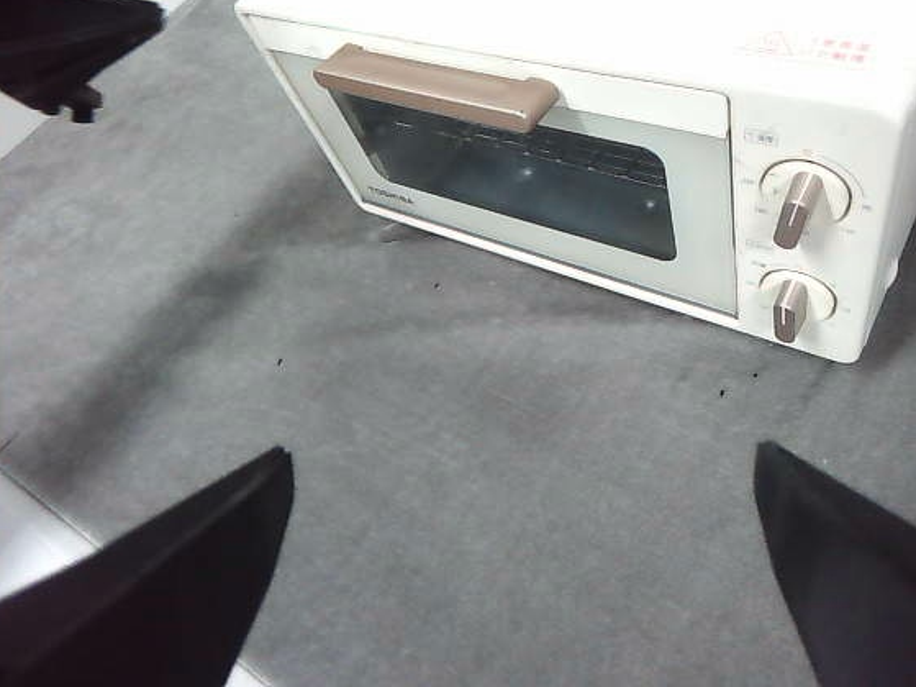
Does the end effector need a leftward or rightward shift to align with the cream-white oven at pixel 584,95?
Right.

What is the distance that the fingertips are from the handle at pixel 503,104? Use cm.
24.1 centimeters.

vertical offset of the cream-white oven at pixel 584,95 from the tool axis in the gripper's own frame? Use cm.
Up: 3.3 centimeters.

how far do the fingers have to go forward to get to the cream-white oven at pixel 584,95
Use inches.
9.5 inches.

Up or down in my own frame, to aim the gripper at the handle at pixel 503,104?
Up.

